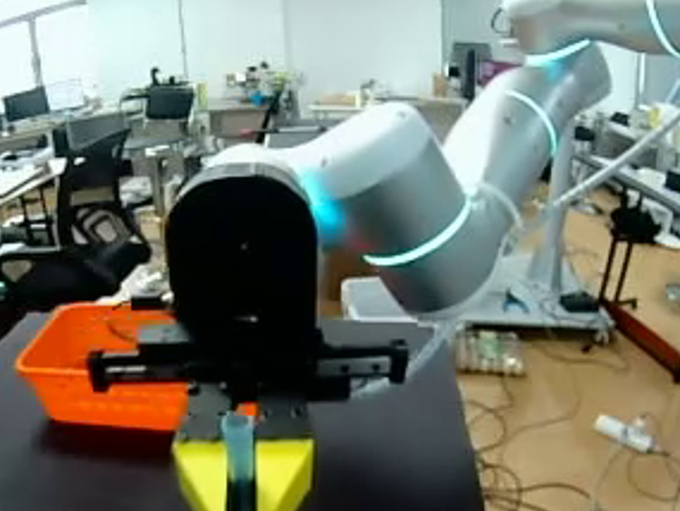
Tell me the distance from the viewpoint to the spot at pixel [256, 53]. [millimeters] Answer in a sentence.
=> In this image, the depth of the spot at pixel [256, 53] is roughly 4798mm.
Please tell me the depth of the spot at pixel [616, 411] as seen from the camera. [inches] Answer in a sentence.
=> The spot at pixel [616, 411] has a depth from the camera of 67.4in.
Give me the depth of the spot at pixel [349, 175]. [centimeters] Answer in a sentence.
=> From the lens, the spot at pixel [349, 175] is about 32.6cm away.
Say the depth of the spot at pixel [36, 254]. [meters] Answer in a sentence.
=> Relative to the camera, the spot at pixel [36, 254] sits at a depth of 1.379m.
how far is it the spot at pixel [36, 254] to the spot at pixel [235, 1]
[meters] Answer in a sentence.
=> A straight line from the spot at pixel [36, 254] to the spot at pixel [235, 1] would be 4.107m long.
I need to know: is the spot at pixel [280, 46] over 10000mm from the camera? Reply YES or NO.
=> NO
